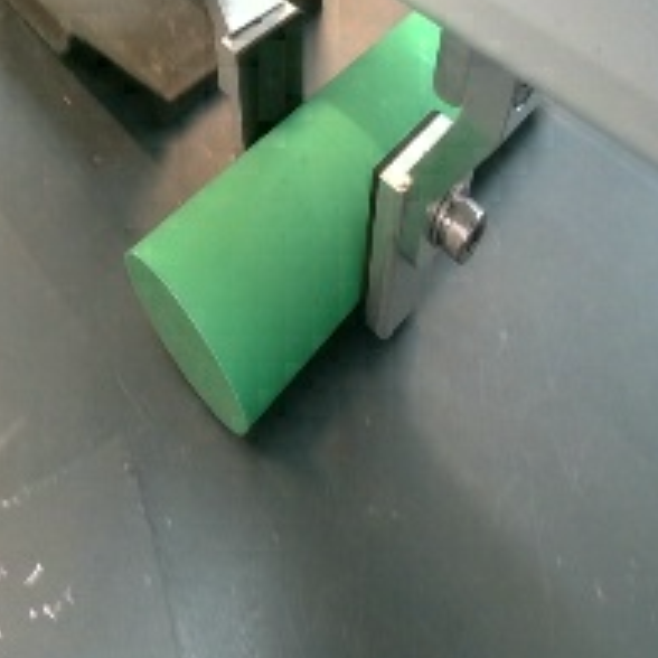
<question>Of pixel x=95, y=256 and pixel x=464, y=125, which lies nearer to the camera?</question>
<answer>I'd say pixel x=464, y=125.</answer>
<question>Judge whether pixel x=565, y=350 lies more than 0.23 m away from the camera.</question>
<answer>no</answer>
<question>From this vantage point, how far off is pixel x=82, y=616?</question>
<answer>0.110 m.</answer>
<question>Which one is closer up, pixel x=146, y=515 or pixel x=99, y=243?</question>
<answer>Pixel x=146, y=515 is the nearer one.</answer>
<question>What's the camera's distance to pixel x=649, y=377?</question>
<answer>Close to 0.145 m.</answer>
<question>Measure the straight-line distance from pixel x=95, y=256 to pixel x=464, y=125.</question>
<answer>I get 0.107 m.</answer>
